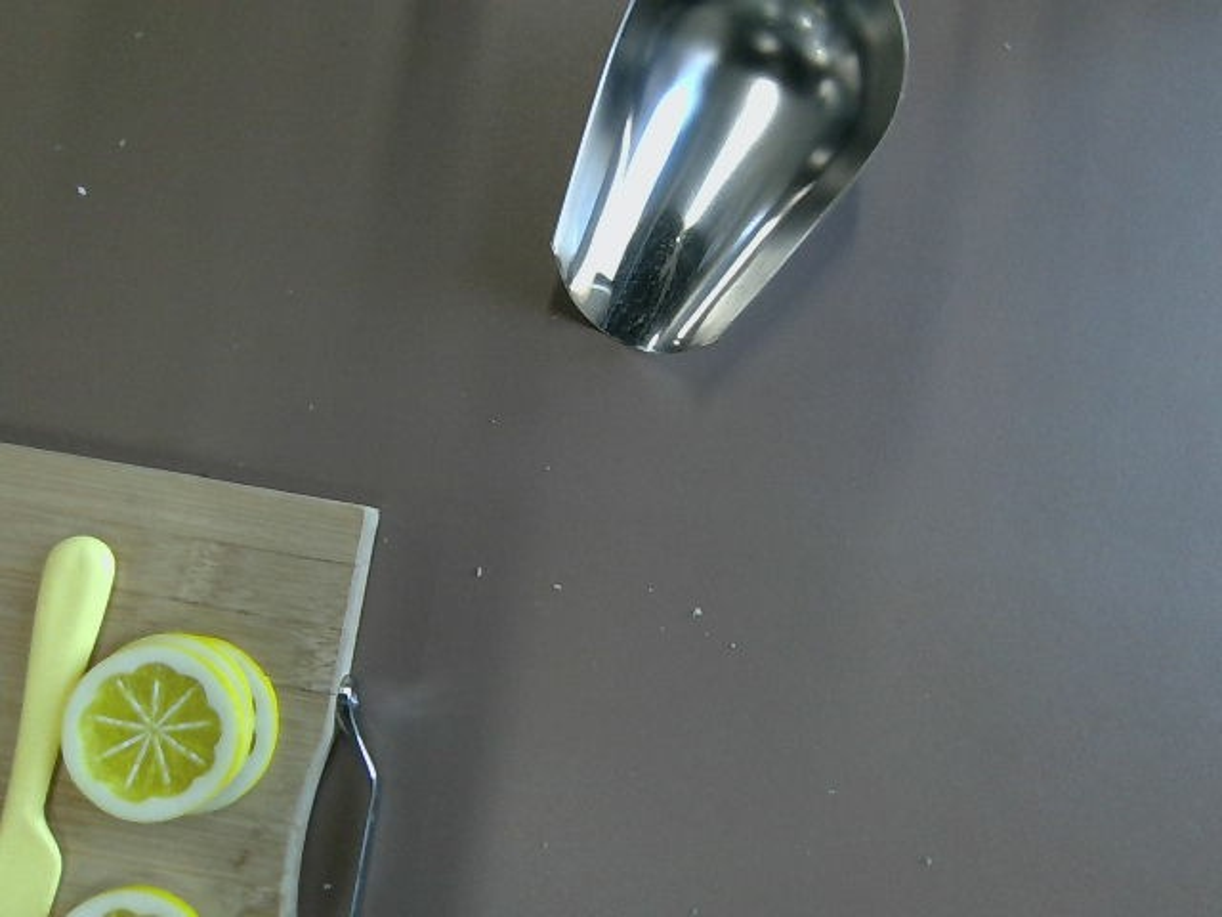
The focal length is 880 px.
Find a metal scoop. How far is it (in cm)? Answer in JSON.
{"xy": [736, 161], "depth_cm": 31.4}
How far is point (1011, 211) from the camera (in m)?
0.335
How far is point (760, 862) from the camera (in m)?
0.319
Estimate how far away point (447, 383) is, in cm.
32.9
